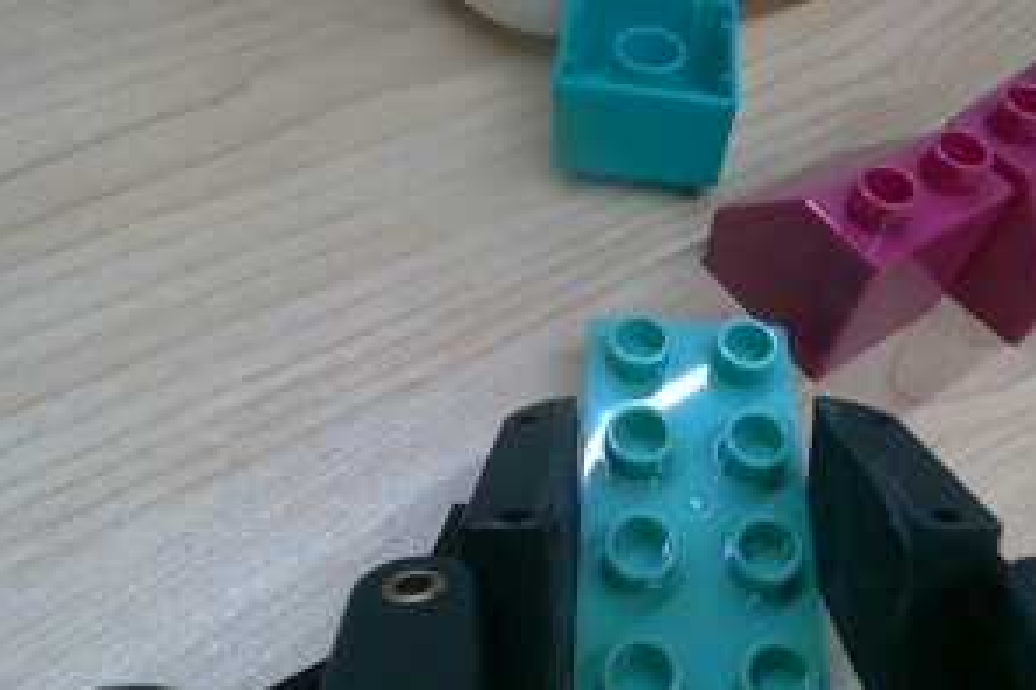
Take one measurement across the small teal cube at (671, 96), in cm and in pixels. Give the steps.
Actual size ≈ 3.2 cm
Edge pixels: (554, 96), (736, 96)
Size in pixels = 736 - 554 = 182 px
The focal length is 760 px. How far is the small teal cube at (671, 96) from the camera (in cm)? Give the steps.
Distance from the camera = focal length · actual size / size in pixels = 760 · 3.2 / 182 = 13.4 cm
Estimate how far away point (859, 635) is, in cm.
7.9
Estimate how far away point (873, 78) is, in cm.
17.4
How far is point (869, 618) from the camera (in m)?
0.076
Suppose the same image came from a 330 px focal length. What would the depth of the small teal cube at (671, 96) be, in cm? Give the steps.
Distance from the camera = focal length · actual size / size in pixels = 330 · 3.2 / 182 = 5.8 cm
